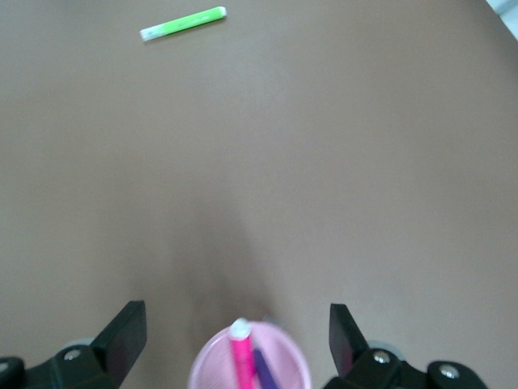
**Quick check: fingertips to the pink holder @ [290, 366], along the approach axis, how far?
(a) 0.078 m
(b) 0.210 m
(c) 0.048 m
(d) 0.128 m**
a

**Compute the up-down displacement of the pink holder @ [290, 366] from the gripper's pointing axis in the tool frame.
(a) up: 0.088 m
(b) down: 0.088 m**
b

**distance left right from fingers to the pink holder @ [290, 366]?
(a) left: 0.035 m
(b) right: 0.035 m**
b

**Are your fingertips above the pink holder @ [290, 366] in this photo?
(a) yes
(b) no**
a

